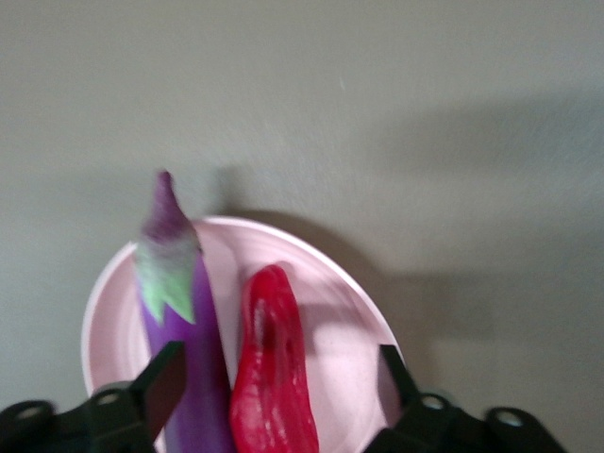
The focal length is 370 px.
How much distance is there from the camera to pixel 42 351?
0.28 m

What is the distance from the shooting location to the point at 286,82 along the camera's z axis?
0.20 meters

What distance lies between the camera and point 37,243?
259mm

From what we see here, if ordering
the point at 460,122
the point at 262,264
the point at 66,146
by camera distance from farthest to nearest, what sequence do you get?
the point at 66,146, the point at 262,264, the point at 460,122

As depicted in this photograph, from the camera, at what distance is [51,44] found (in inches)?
9.02

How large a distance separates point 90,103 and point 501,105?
0.24 metres

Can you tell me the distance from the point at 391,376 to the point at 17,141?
28.1cm

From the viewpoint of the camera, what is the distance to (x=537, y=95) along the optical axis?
6.61 inches

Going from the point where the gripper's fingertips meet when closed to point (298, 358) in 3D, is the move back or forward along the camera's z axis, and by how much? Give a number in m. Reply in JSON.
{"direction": "forward", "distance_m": 0.027}

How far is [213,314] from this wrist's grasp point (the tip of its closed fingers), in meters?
0.05

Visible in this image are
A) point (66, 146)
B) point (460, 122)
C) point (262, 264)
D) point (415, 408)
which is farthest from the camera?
point (66, 146)

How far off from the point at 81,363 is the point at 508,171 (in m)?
0.31

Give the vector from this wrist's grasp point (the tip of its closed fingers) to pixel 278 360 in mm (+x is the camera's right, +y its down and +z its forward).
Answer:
(-3, 2, 18)

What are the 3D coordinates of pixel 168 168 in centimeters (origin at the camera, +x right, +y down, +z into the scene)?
(-8.3, -3.8, 22.2)

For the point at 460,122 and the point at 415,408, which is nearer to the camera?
the point at 415,408

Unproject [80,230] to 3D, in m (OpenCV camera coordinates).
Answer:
(-0.153, 0.000, 0.248)

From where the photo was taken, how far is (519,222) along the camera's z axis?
17.9cm

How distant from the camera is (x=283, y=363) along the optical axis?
0.600ft

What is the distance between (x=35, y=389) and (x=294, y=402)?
232 millimetres

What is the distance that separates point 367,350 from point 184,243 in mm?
112

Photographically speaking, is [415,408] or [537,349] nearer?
[415,408]

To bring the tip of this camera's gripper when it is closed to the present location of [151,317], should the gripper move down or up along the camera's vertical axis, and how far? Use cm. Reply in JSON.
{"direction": "up", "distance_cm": 2.1}

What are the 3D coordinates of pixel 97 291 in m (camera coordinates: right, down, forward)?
(-0.124, 0.036, 0.217)

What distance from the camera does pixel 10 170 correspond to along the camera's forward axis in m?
0.25

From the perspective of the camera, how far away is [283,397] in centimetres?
18.1

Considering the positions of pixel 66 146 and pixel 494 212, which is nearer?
pixel 494 212

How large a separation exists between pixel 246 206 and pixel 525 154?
0.15m
